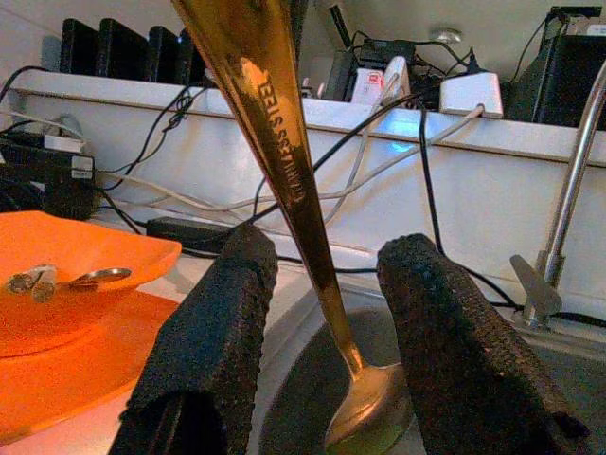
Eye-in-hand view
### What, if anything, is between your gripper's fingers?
A gold-coloured metal spoon

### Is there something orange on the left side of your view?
Yes, there is

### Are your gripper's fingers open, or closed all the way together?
Open, at least partway

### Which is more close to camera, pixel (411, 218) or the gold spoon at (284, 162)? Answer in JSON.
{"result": "gold spoon at (284, 162)"}

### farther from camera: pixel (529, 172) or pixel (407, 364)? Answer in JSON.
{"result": "pixel (529, 172)"}

